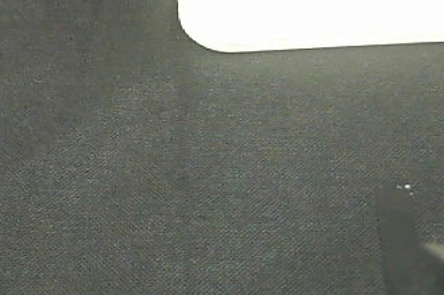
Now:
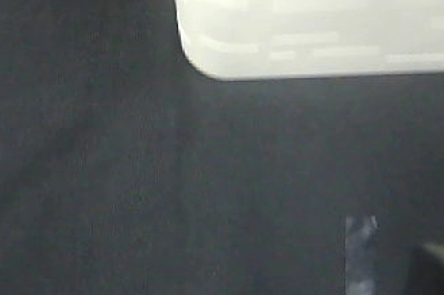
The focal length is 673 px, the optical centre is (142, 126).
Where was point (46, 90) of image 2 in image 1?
[34, 69]
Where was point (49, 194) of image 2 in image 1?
[33, 170]
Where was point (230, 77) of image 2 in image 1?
[233, 50]
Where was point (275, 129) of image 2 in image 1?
[287, 101]
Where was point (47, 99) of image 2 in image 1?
[35, 77]
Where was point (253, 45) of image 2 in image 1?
out of view
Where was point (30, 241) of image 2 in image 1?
[9, 219]
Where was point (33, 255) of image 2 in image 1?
[12, 234]
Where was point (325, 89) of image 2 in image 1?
[337, 63]
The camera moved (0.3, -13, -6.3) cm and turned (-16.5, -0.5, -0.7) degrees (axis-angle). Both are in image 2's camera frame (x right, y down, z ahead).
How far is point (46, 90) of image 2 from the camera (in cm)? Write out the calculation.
Same point in image 1: (34, 69)
Lens distortion: small
Corrected for the turn = (34, 69) rotated by (16.5, 0.5, 0.7) degrees = (35, -138)
Disparity in y = -138 - 90 = -228 px
Pixels from centre = -138 - 126 = -264 px
Depth = (focal length · move down - pixels from centre · move ahead) / disparity = (673 · (-13) - (-264) · (-6.3)) / (-228) = (-8749 - 1663.2) / (-228) = -10412.2 / (-228) = 45.7 cm
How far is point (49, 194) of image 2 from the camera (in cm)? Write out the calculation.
Same point in image 1: (33, 170)
Lens distortion: small
Corrected for the turn = (33, 170) rotated by (16.5, 0.5, 0.7) degrees = (37, -28)
Disparity in y = -28 - 194 = -222 px
Pixels from centre = -28 - 126 = -154 px
Depth = (focal length · move down - pixels from centre · move ahead) / disparity = (673 · (-13) - (-154) · (-6.3)) / (-222) = (-8749 - 970.2) / (-222) = -9719.2 / (-222) = 43.8 cm
